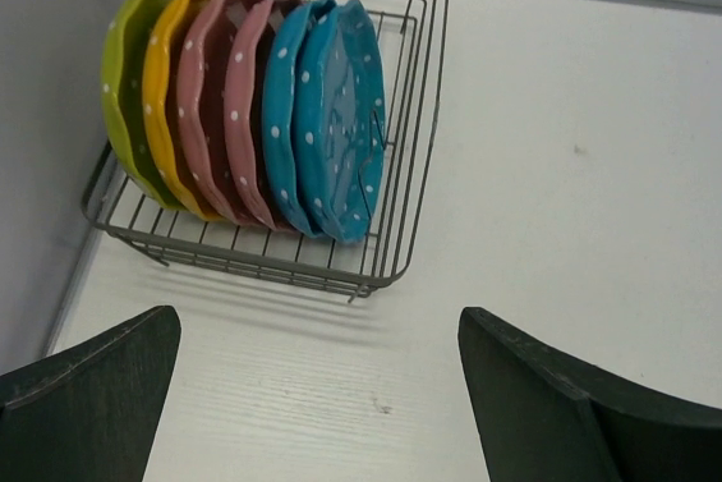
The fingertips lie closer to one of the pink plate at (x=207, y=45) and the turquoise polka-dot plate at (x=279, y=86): the turquoise polka-dot plate.
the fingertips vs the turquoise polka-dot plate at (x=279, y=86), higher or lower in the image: Lower.
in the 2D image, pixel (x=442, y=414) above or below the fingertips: Below.
